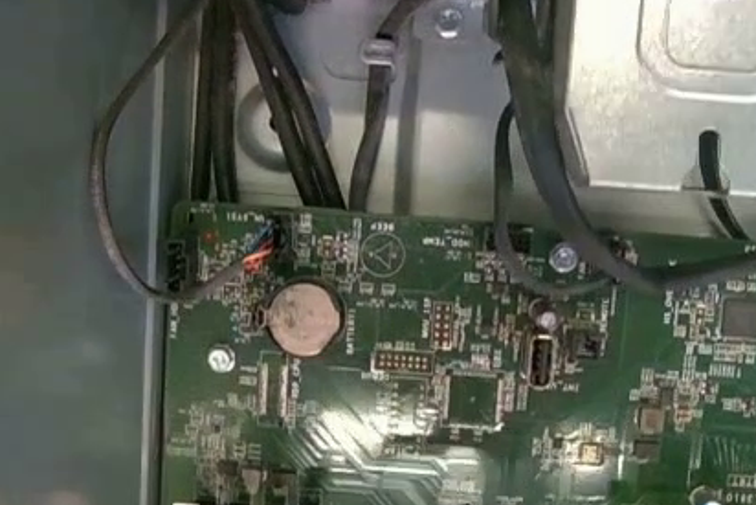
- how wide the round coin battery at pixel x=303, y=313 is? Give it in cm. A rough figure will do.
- To grasp the round coin battery at pixel x=303, y=313, the gripper must open about 2 cm.
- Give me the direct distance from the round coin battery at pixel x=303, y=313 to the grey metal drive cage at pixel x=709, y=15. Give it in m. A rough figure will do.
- Measured point to point, the round coin battery at pixel x=303, y=313 and the grey metal drive cage at pixel x=709, y=15 are 0.13 m apart.
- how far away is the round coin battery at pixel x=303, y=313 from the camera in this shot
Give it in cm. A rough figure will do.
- The round coin battery at pixel x=303, y=313 sits 20 cm from the camera.
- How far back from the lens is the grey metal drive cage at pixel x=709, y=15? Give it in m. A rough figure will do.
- The distance from the camera to the grey metal drive cage at pixel x=709, y=15 is 0.12 m.
